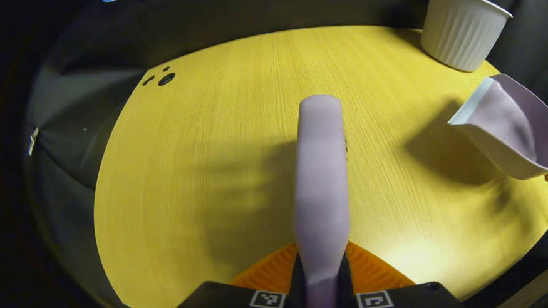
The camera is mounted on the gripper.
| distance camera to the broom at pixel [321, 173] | 0.120 m |
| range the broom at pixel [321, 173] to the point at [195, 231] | 0.208 m |
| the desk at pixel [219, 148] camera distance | 0.300 m |
